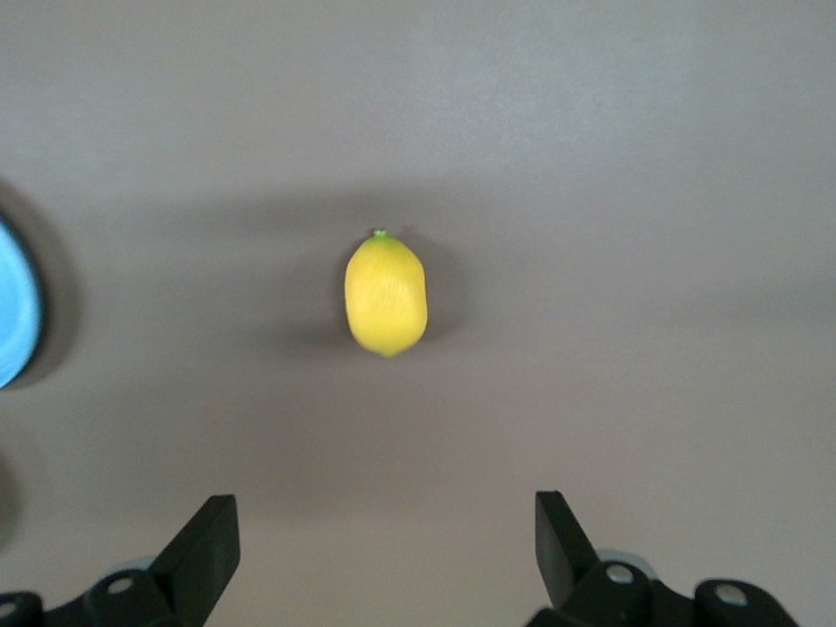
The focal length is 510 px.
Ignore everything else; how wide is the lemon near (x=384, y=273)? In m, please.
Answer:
about 0.057 meters
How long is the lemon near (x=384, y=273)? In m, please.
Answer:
about 0.091 meters
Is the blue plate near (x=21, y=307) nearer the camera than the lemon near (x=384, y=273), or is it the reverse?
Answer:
the lemon
